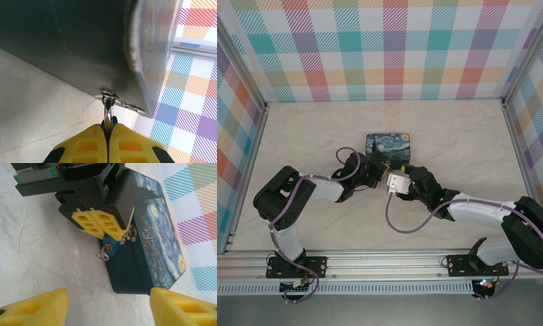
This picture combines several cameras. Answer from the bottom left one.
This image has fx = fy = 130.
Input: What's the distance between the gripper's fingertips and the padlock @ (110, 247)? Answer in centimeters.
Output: 5.8
